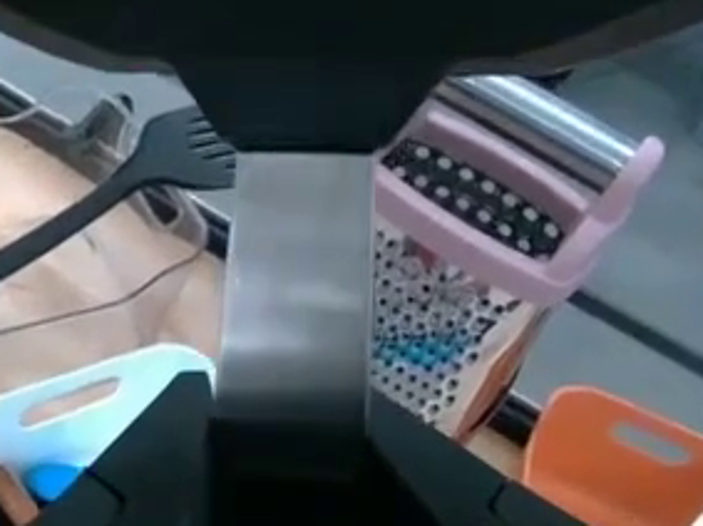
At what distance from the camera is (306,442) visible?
8.5 cm

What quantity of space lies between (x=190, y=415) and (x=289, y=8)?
44 millimetres

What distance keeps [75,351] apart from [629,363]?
1.793 meters

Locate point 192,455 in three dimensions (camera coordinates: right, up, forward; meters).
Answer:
(-0.016, -0.019, 0.077)

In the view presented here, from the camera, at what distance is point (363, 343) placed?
0.086 m

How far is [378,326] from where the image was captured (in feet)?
1.306

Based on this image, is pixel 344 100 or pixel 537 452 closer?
pixel 344 100

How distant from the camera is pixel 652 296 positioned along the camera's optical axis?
2308 mm

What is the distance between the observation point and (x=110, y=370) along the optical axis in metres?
0.406

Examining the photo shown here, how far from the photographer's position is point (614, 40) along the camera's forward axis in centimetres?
8.1

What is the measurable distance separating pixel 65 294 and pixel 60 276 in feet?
0.052

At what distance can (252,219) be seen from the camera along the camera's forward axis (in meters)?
0.086

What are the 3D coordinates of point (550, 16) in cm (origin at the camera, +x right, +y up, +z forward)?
(1.7, 2.2, 7.8)

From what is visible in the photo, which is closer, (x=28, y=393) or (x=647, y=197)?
(x=28, y=393)

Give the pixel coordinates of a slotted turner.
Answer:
[11,249]

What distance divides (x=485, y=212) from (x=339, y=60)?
0.322 m

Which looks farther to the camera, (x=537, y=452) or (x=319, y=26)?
(x=537, y=452)

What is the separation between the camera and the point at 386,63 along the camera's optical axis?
80 millimetres
